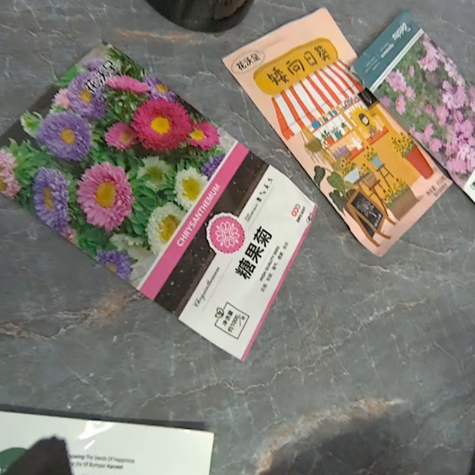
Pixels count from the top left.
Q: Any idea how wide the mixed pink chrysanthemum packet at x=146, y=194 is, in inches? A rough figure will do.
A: 4in
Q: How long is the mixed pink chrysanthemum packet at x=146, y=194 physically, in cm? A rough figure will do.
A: 17cm
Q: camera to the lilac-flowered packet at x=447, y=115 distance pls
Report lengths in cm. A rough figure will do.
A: 40cm
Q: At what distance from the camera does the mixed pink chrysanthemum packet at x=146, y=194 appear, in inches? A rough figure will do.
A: 11in
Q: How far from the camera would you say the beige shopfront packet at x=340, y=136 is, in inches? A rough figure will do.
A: 14in
